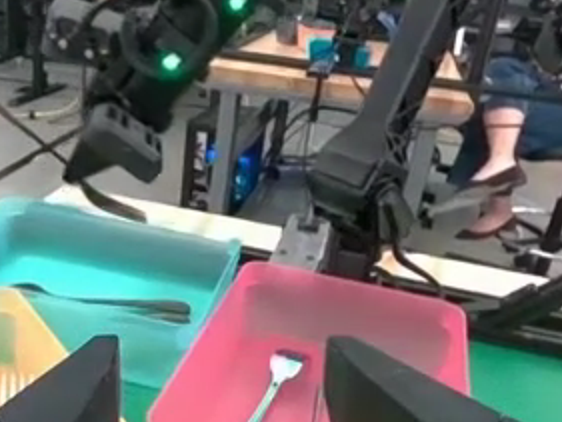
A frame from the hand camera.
Of pixel (521, 69) and pixel (389, 141), nearest the camera position is pixel (389, 141).
Of pixel (381, 399) and pixel (245, 129), nearest the camera position is pixel (381, 399).
Of pixel (481, 203) and pixel (447, 103), nearest the camera position is pixel (447, 103).
